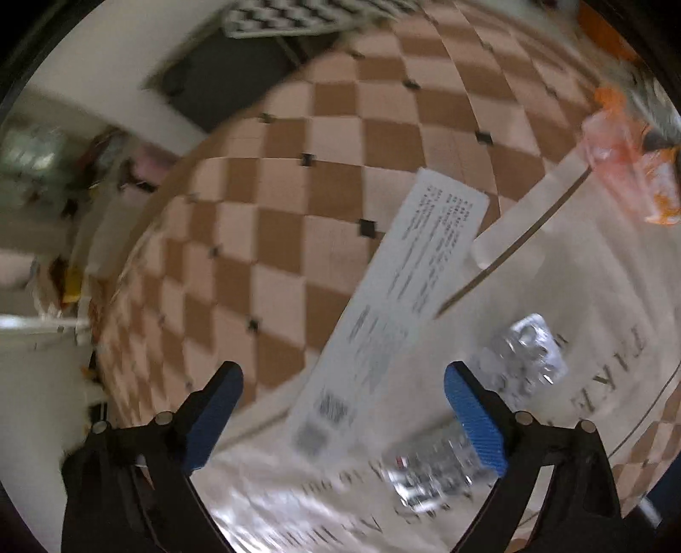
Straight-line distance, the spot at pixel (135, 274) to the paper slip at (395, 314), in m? Around 0.357 meters, point to point.
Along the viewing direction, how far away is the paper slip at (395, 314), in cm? The paper slip at (395, 314) sits about 17.1 centimeters away.
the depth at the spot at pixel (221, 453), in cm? 20.8 centimeters or so.
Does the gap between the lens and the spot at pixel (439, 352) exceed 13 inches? no
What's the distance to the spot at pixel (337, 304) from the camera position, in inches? It's about 7.3 inches away.
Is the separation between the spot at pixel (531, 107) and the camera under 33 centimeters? yes
